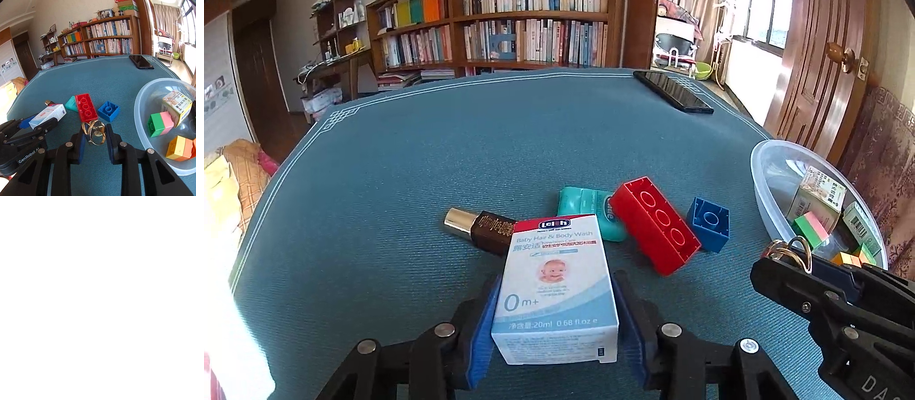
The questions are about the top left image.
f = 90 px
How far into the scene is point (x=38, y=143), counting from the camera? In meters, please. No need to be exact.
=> 0.08 m
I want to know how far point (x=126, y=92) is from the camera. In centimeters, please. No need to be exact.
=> 24 cm
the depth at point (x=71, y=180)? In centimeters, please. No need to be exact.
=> 10 cm
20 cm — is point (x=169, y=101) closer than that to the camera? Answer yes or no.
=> Yes
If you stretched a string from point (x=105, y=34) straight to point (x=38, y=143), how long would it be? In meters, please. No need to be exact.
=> 1.35 m
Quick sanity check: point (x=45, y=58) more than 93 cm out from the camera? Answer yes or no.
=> Yes
